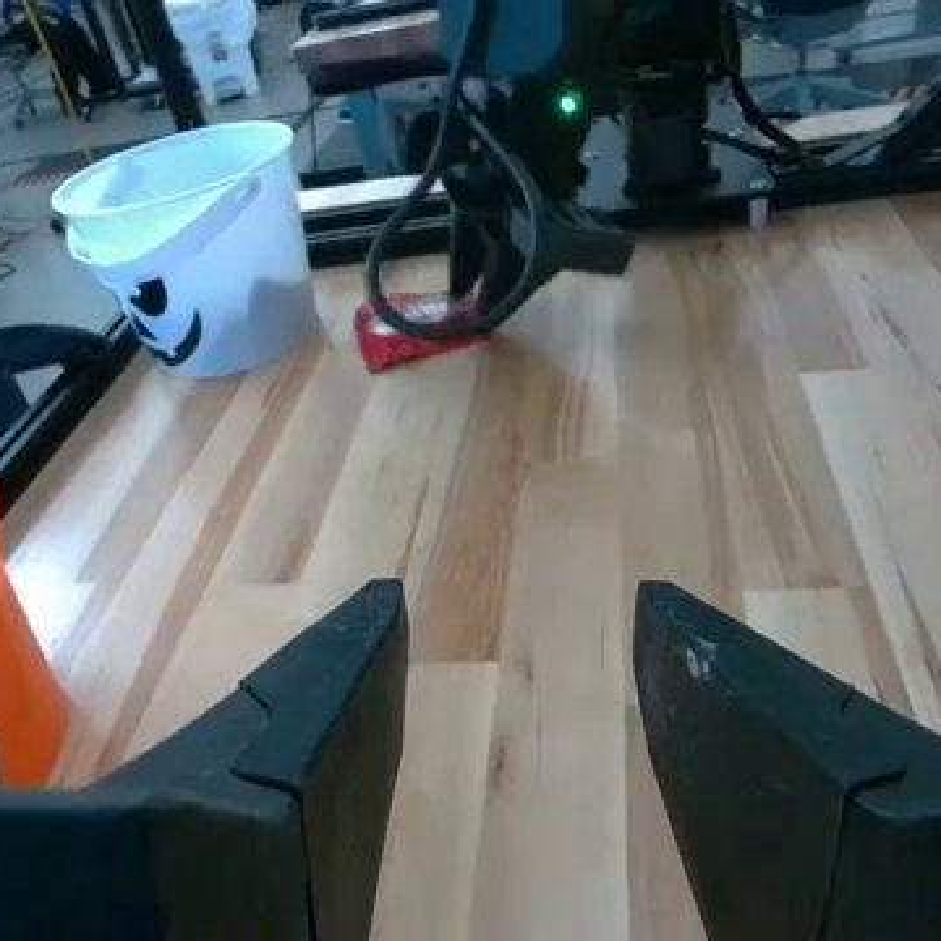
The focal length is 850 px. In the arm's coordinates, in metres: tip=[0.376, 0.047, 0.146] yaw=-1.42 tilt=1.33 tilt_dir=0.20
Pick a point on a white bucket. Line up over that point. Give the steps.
White bucket: at (189, 239)
Going straight down, the gripper lands: below the image
Error right in the image: about -0.164 m
Error up in the image: about 0.369 m
Image right, in the arm's axes = (cos(yaw), sin(yaw)) = (cos(-1.42), sin(-1.42)) = (0.150, -0.989)
Image up, in the arm's axes = (-sin(yaw), cos(yaw)) = (0.989, 0.150)
Move = error right * image right + error up * image up = -0.164 * (0.150, -0.989) + 0.369 * (0.989, 0.150) = (0.340, 0.218) m
Goal = tip + move = (0.376, 0.047) + (0.340, 0.218) = (0.716, 0.265) m
Length of the move = sqrt(0.340^2 + 0.218^2) = 0.404 m
Lined up already (within 0.02 m)? 0.404 >= 0.02, so no
